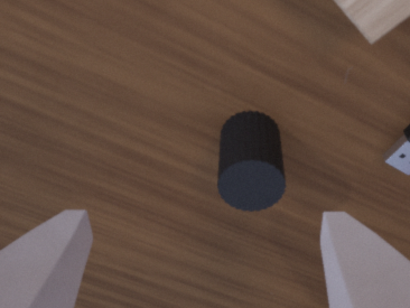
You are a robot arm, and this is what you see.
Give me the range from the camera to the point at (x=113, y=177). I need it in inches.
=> Approximately 7.6 in.
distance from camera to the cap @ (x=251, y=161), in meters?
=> Its depth is about 0.148 m.
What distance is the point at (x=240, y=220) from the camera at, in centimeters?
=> I'd say 20.4 cm.
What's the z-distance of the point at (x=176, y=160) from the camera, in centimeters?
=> 18.7 cm from the camera.
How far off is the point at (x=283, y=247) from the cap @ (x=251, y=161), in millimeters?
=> Best guess: 79 mm.
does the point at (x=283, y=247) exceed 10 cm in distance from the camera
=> yes
